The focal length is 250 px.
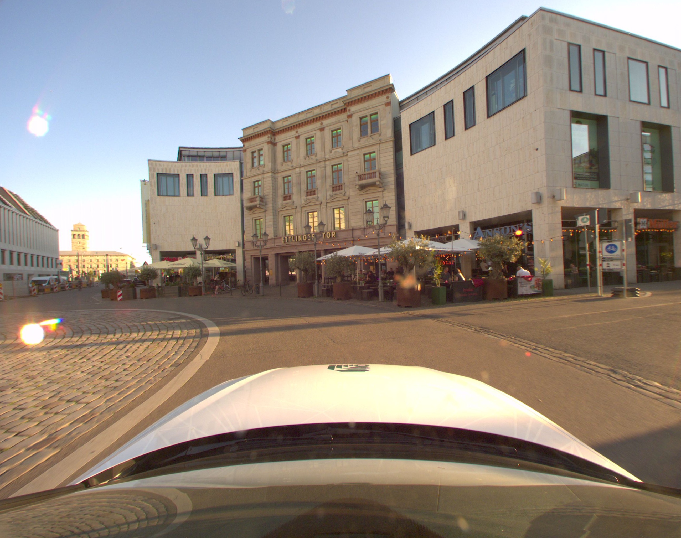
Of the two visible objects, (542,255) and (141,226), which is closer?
(542,255)

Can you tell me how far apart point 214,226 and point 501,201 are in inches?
1079

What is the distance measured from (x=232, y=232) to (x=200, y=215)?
398cm

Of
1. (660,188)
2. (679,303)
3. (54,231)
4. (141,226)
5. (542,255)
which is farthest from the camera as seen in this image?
(54,231)

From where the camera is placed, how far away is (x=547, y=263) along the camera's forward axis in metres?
12.9

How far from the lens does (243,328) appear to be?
6870 mm

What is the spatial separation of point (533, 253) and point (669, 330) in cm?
958

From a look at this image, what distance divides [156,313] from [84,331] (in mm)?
3277

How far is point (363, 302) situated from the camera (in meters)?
11.8

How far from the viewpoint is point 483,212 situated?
626 inches

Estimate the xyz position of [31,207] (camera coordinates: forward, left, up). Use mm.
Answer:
(53232, 65534, 12412)

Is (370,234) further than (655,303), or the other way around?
(370,234)

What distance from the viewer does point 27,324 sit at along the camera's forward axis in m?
8.42

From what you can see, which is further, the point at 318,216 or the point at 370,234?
the point at 318,216

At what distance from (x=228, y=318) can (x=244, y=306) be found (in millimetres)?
3197

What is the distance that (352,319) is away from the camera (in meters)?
7.72

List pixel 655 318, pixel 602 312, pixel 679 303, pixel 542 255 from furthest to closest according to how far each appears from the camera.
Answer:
1. pixel 542 255
2. pixel 679 303
3. pixel 602 312
4. pixel 655 318

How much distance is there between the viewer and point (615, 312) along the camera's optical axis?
7052mm

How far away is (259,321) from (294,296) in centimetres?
797

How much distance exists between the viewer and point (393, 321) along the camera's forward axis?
7073mm

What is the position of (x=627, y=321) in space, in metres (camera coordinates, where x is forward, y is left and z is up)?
(6.03, -6.67, -1.25)

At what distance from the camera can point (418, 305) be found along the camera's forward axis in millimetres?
10134

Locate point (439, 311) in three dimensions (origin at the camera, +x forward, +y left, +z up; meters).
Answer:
(8.62, -3.20, -1.47)
